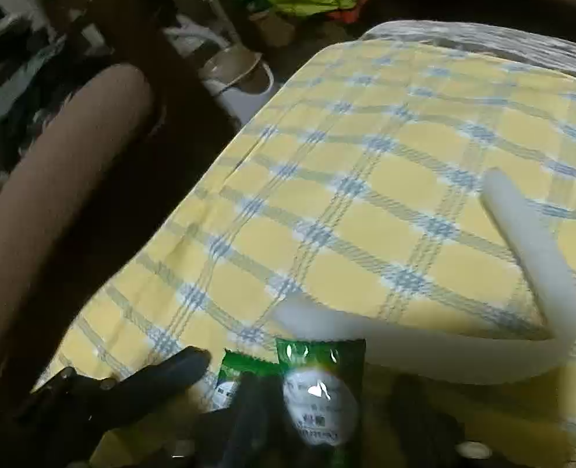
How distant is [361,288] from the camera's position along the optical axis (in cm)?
14.3

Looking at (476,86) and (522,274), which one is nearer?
(522,274)

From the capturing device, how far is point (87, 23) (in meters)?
0.532

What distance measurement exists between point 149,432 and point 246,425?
87 mm

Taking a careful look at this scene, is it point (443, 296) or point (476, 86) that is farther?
point (476, 86)

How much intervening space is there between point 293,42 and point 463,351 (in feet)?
4.449

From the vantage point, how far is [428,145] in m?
0.170

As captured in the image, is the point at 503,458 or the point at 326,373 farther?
the point at 326,373

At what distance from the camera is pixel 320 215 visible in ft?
0.569

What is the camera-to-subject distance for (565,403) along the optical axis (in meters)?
0.084

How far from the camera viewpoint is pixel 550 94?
0.522ft

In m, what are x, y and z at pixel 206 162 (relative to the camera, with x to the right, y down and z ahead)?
(-0.181, -0.160, 0.775)

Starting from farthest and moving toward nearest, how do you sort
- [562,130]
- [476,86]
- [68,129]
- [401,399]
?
[68,129]
[476,86]
[562,130]
[401,399]

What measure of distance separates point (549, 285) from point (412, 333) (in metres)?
0.056

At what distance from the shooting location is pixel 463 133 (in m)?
0.166

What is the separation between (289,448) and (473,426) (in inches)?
2.55

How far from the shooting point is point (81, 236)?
603 mm

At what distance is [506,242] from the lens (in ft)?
0.416

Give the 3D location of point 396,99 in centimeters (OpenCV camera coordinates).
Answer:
(6.4, -8.4, 20.3)

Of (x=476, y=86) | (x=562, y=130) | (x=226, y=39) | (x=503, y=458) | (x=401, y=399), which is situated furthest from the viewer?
(x=226, y=39)

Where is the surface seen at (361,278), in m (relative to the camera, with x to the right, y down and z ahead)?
(0.031, 0.018, 0.147)

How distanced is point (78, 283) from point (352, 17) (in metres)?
0.975

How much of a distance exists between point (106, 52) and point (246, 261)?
2.222 feet
